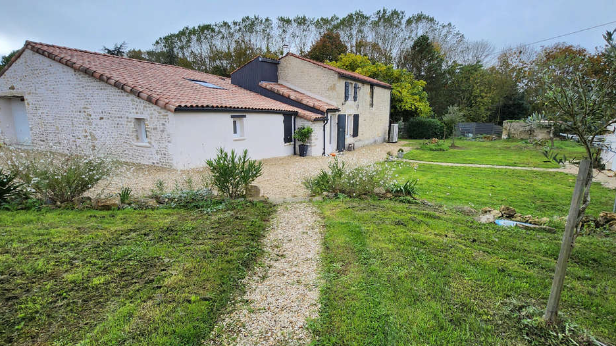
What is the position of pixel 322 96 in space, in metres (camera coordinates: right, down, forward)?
(0.94, -4.78, 18.78)

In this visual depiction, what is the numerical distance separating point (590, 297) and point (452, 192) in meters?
6.03

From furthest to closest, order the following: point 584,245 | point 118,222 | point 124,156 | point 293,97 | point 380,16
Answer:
point 380,16, point 293,97, point 124,156, point 118,222, point 584,245

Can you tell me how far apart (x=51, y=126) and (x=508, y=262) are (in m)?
18.0

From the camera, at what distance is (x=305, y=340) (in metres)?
2.60

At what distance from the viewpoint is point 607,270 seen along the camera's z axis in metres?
3.68

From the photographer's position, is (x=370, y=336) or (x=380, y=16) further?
(x=380, y=16)

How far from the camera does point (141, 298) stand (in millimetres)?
3036

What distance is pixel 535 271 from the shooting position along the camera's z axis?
3594 millimetres

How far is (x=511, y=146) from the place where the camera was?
72.0 ft

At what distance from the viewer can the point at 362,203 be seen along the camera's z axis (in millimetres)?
6843

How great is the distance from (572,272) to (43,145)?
1957 cm

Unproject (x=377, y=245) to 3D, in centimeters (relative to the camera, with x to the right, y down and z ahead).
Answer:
(105, 109, 446)

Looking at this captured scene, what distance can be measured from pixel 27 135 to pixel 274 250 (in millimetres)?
17960

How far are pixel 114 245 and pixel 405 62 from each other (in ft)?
112

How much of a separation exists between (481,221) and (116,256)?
6.11 metres

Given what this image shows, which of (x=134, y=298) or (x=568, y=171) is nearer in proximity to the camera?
(x=134, y=298)

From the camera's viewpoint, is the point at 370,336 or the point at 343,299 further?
the point at 343,299

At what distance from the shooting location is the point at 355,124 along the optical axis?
20.9 meters

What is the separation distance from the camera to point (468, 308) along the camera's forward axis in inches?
114

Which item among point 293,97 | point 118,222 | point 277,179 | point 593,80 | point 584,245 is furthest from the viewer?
point 293,97

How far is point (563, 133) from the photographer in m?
2.64

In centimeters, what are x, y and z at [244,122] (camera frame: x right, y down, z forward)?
(-285, -229, 1357)
